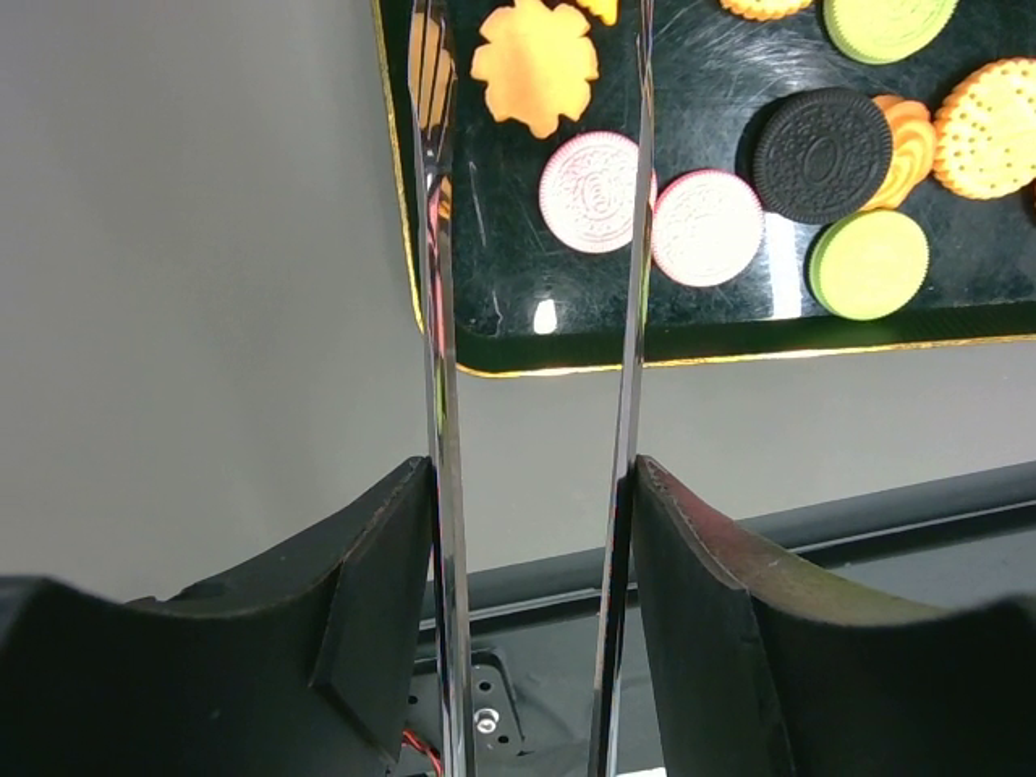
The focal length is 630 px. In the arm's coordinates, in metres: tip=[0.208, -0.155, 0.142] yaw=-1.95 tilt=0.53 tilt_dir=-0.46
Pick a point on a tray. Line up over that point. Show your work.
Tray: at (724, 65)
Spot straight below the gripper: (520, 335)
Offset right in the picture ≈ 0.076 m
Offset up in the picture ≈ 0.103 m
Picture right, in the arm's axes = (cos(yaw), sin(yaw)) = (cos(-1.95), sin(-1.95)) = (-0.370, -0.929)
Picture up, in the arm's axes = (-sin(yaw), cos(yaw)) = (0.929, -0.370)
Move = offset right × picture right + offset up × picture up = 0.076 × (-0.370, -0.929) + 0.103 × (0.929, -0.370) = (0.068, -0.109) m
New position = tip + move = (0.208, -0.155) + (0.068, -0.109) = (0.276, -0.264) m
Distance to move = √(0.068² + (-0.109)²) = 0.128 m
Lined up already (within 0.02 m)? 0.128 ≥ 0.02, so no
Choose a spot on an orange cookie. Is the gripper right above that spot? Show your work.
Orange cookie: at (988, 120)
Spot straight below the gripper: (520, 335)
Offset right in the picture ≈ 0.173 m
Offset up in the picture ≈ 0.082 m
Picture right, in the arm's axes = (cos(yaw), sin(yaw)) = (cos(-1.95), sin(-1.95)) = (-0.370, -0.929)
Picture up, in the arm's axes = (-sin(yaw), cos(yaw)) = (0.929, -0.370)
Move = offset right × picture right + offset up × picture up = 0.173 × (-0.370, -0.929) + 0.082 × (0.929, -0.370) = (0.012, -0.191) m
New position = tip + move = (0.208, -0.155) + (0.012, -0.191) = (0.220, -0.346) m
Distance to move = √(0.012² + (-0.191)²) = 0.191 m
Lined up (within 0.02 m)? 0.191 ≥ 0.02, so no
